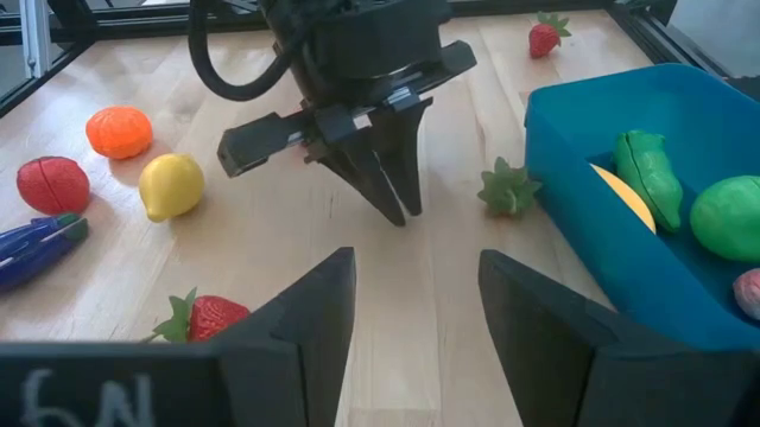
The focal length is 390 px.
Question: In a camera frame with z pointing forward, is the z-offset from the red strawberry at pixel (548, 31) to the green pepper at pixel (643, 164) negative or positive?
Answer: Negative

Question: In the horizontal range covered by the lemon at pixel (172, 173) and the red strawberry at pixel (548, 31), is the lemon at the left or right end?
Answer: Left

Question: To bring the lemon within the gripper's grasp, should the gripper travel toward the camera image's right side?
Answer: No

Question: If someone wrongly assumed the lemon and the red strawberry at pixel (548, 31) were equally far from the camera, would they overestimate or underestimate how big the red strawberry at pixel (548, 31) is compared with the lemon?
Answer: Underestimate

Question: With y measured downward from the top of the image, whose center has the higher y number, the lemon or the red strawberry at pixel (548, 31)?
Answer: The lemon

